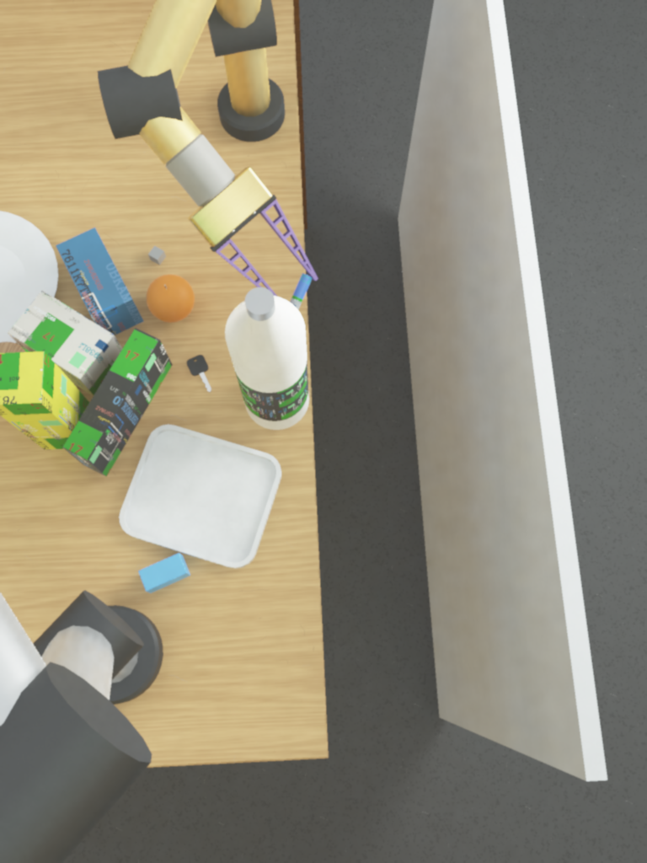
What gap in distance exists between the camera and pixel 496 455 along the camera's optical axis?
109.3cm

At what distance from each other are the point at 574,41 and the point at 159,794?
218.6 cm

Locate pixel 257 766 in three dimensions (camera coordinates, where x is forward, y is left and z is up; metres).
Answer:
(1.734, 0.141, -0.714)

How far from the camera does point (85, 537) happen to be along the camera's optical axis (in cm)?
106.3

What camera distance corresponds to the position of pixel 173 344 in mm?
1138

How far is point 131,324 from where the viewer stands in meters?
1.137

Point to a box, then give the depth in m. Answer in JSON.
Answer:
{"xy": [99, 282], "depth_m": 1.084}

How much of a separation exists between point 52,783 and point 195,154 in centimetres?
72.0

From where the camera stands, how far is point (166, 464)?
1087 millimetres

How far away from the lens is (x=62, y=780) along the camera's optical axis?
1.505 feet

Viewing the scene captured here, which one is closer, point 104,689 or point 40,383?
point 104,689

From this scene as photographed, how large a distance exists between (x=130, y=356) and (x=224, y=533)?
0.258 metres

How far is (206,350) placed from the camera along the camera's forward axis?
113.6 cm

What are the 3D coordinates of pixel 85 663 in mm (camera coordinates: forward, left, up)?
(672, 197, -192)

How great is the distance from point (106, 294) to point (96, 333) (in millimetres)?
57

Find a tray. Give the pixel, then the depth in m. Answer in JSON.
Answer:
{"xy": [201, 495], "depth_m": 1.075}

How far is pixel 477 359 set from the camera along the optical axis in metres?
1.190

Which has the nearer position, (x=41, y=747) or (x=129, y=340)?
(x=41, y=747)

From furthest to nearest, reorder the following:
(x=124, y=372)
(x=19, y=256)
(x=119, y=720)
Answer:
1. (x=19, y=256)
2. (x=124, y=372)
3. (x=119, y=720)
